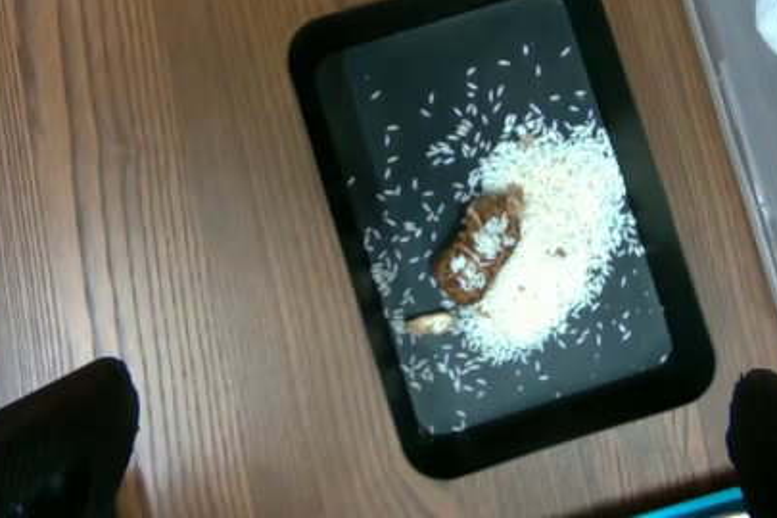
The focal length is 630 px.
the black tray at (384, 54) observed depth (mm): 396
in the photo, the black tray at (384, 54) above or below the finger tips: above
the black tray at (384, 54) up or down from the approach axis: down
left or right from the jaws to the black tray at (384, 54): left
